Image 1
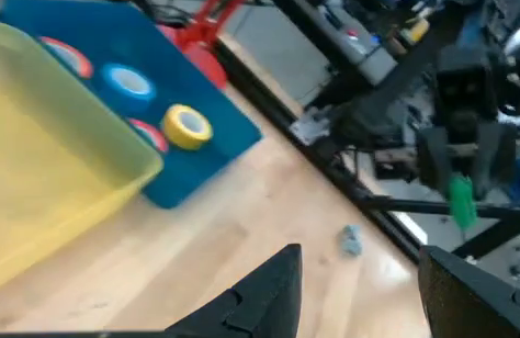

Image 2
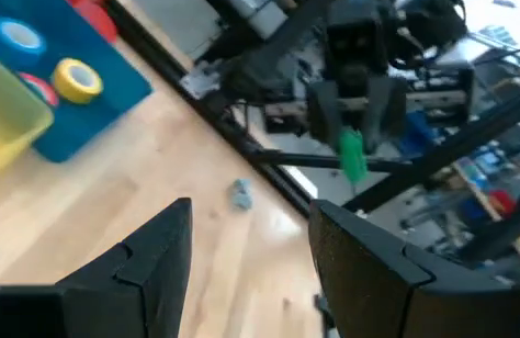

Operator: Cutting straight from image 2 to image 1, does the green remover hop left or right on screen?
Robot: right
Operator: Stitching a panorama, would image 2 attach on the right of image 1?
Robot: yes
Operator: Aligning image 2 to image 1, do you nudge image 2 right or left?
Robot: right
